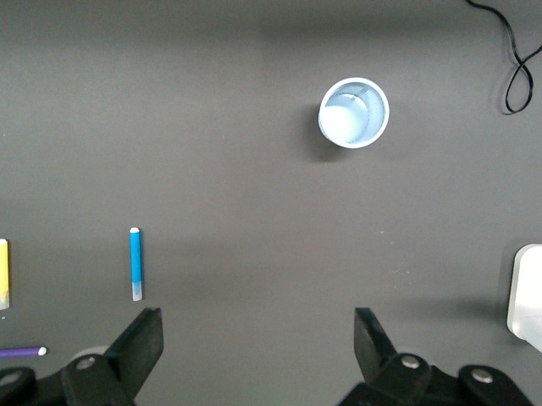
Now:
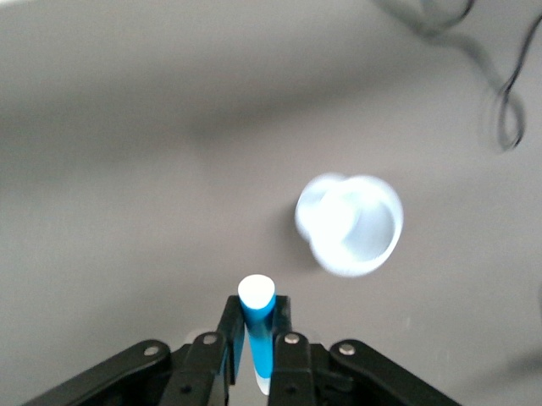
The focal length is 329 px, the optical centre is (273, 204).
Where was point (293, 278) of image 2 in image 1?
[302, 162]
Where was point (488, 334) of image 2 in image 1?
[448, 267]
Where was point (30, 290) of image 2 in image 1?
[124, 111]
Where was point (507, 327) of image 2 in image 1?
[467, 267]
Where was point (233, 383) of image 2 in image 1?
on the gripper
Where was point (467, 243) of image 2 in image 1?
[452, 182]
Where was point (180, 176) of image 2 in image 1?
[244, 60]
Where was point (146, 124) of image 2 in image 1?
[231, 16]
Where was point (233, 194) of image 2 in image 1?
[276, 84]
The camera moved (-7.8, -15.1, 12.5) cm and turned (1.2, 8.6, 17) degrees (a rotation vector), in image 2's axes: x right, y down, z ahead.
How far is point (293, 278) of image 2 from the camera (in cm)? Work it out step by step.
In image 1: (302, 162)
Lens distortion: small
Corrected for the turn = (302, 162) rotated by (-1.2, -8.6, -17) degrees = (241, 170)
Disparity in y = 170 - 278 = -108 px
Pixels from centre = 170 - 204 = -34 px
Depth = (focal length * move down - pixels from centre * move ahead) / disparity = (329 * (-15.1) - (-34) * 12.5) / (-108) = (-4967.9 - (-425)) / (-108) = -4542.9 / (-108) = 42.1 cm
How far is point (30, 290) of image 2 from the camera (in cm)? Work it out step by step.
In image 1: (124, 111)
Lens distortion: small
Corrected for the turn = (124, 111) rotated by (-1.2, -8.6, -17) degrees = (39, 170)
Disparity in y = 170 - 290 = -120 px
Pixels from centre = 170 - 204 = -34 px
Depth = (focal length * move down - pixels from centre * move ahead) / disparity = (329 * (-15.1) - (-34) * 12.5) / (-120) = (-4967.9 - (-425)) / (-120) = -4542.9 / (-120) = 37.9 cm
